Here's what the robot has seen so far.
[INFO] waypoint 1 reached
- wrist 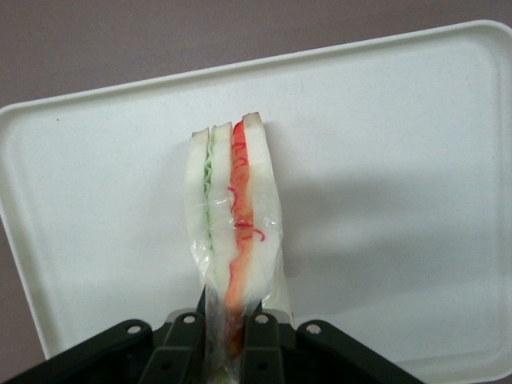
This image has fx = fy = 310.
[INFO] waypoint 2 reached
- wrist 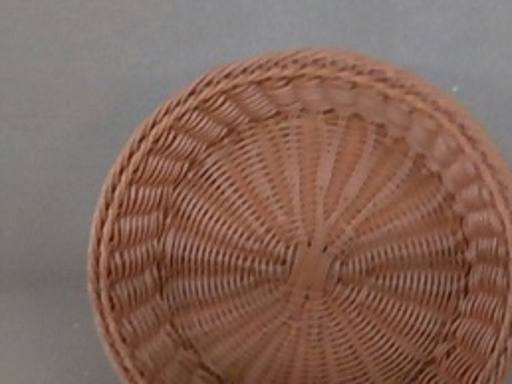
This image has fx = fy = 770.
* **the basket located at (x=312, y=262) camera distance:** 54.1 centimetres.
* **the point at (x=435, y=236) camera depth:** 53.1 centimetres.
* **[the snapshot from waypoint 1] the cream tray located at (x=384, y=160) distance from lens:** 22.6 centimetres.
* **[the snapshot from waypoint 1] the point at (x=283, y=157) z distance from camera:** 22.6 centimetres.
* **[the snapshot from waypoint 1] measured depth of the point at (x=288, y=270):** 24.1 centimetres.
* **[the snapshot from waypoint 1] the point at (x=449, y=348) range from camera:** 25.0 centimetres.
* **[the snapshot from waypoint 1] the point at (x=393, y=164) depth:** 22.6 centimetres.
